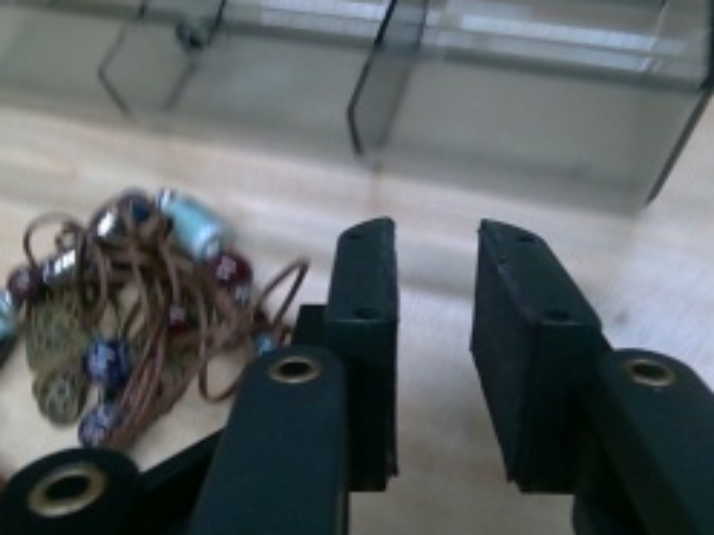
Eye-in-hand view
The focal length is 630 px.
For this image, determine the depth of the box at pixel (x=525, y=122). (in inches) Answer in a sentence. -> The camera is separated from the box at pixel (x=525, y=122) by 5.9 in.
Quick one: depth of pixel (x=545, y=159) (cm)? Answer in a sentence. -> Pixel (x=545, y=159) sits 14.4 cm from the camera.
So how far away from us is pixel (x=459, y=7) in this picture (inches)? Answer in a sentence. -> From the viewpoint of this photo, pixel (x=459, y=7) is 6.7 in away.
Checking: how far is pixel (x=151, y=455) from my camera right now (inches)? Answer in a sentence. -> Pixel (x=151, y=455) sits 5.0 in from the camera.
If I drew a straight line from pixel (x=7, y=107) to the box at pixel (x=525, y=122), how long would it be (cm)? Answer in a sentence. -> The Euclidean distance from pixel (x=7, y=107) to the box at pixel (x=525, y=122) measures 14.2 cm.
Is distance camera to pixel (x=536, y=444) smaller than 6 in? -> yes
